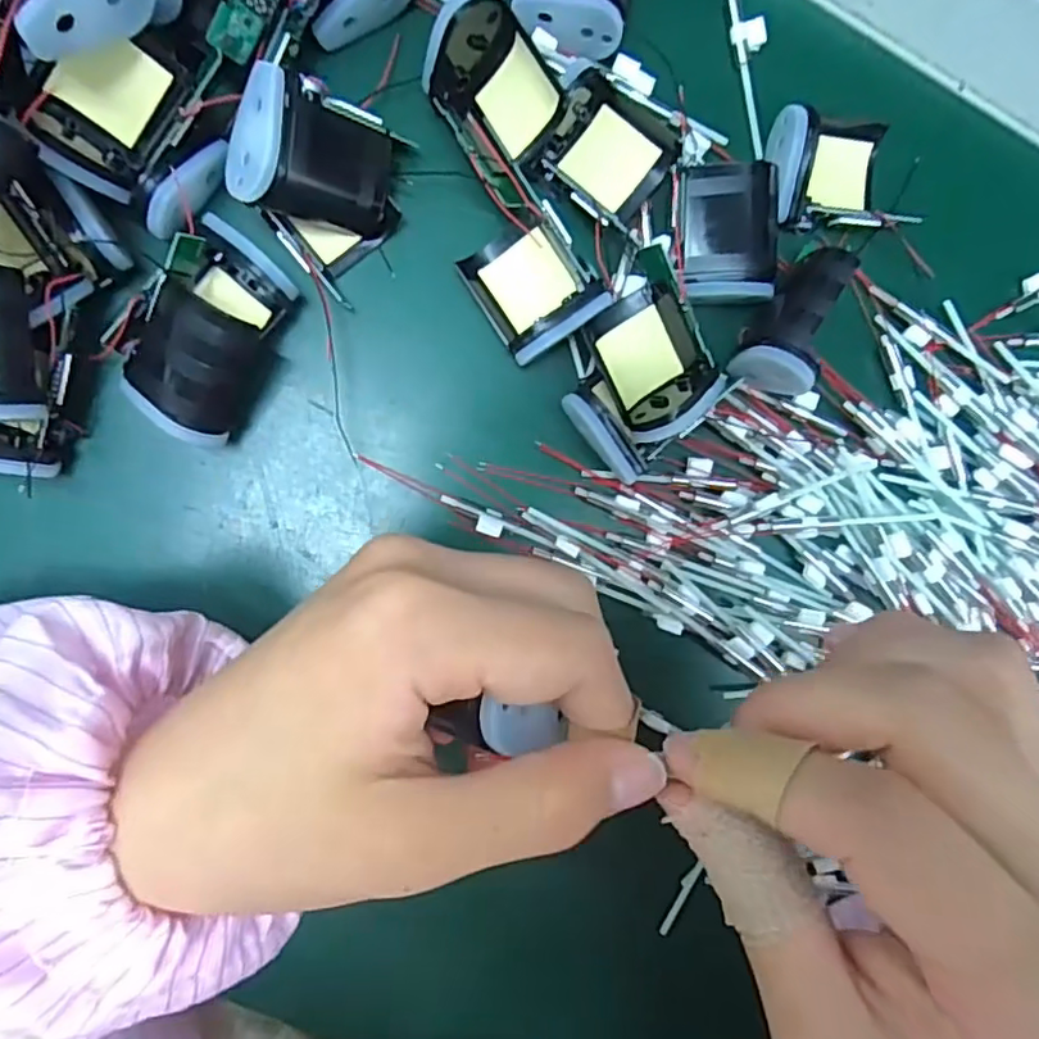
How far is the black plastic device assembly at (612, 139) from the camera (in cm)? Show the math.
Opposite edges: (569, 87), (672, 166)
Real span ≈ 4.3 cm
Span in the image = √((672 − 569)² + (166 − 87)²) = 130 px
Focal length ≈ 720 px
Depth = focal length × real span ÷ span in the image = 720 × 4.3 ÷ 130 = 23.8 cm
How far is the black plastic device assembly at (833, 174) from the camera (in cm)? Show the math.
Opposite edges: (801, 104), (801, 229)
Real span ≈ 4.2 cm
Span in the image = 229 − 104 = 125 px
Depth = focal length × real span ÷ span in the image = 720 × 4.2 ÷ 125 = 24.2 cm
